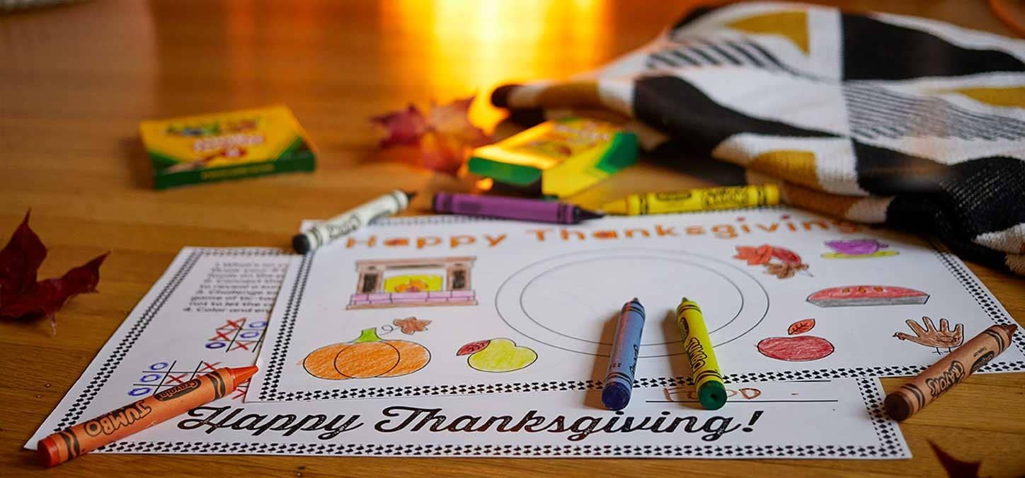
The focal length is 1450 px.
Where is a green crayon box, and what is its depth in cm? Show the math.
Position in the image: (226, 146)
Endpoints: (148, 152), (310, 141)
Apparent span = sqrt((310 - 148)^2 + (152 - 141)^2) = 162 px
Physical span ≈ 8.6 cm
Distance from the camera = focal length * physical span / apparent span = 1450 * 8.6 / 162 = 77.0 cm
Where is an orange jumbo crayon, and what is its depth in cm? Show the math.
Position in the image: (141, 414)
Endpoints: (40, 455), (255, 367)
Apparent span = sqrt((255 - 40)^2 + (455 - 367)^2) = 232 px
Physical span ≈ 8.5 cm
Distance from the camera = focal length * physical span / apparent span = 1450 * 8.5 / 232 = 53.1 cm
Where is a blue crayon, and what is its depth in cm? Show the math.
Position in the image: (623, 356)
Endpoints: (613, 409), (636, 297)
Apparent span = sqrt((636 - 613)^2 + (409 - 297)^2) = 114 px
Physical span ≈ 4.3 cm
Distance from the camera = focal length * physical span / apparent span = 1450 * 4.3 / 114 = 54.7 cm
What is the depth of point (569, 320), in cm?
59.2
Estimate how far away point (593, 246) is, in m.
0.660
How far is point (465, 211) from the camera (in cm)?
70.1
